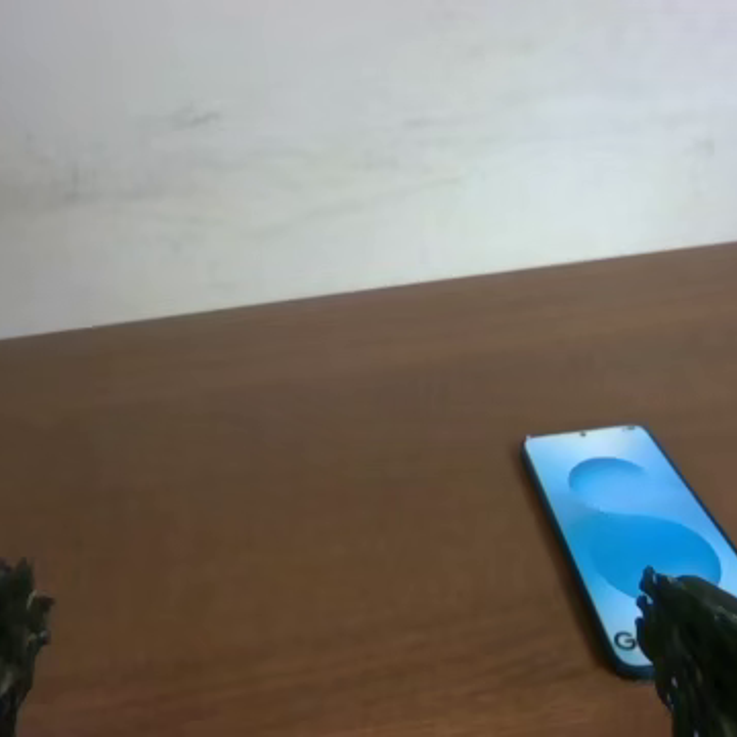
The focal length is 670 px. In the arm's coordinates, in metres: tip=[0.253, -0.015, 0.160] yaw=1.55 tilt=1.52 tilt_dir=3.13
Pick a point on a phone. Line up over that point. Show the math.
Phone: at (633, 523)
Going straight down, the gripper lands: below the image
Error right in the image: about 0.123 m
Error up in the image: about 0.186 m
Image right, in the arm's axes = (cos(yaw), sin(yaw)) = (cos(1.55), sin(1.55)) = (0.021, 1.000)
Image up, in the arm's axes = (-sin(yaw), cos(yaw)) = (-1.000, 0.021)
Move = error right * image right + error up * image up = 0.123 * (0.021, 1.000) + 0.186 * (-1.000, 0.021) = (-0.183, 0.127) m
New position = tip + move = (0.253, -0.015) + (-0.183, 0.127) = (0.070, 0.112) m
Distance to move = sqrt((-0.183)^2 + 0.127^2) = 0.223 m
Lined up already (within 0.02 m)? 0.223 >= 0.02, so no
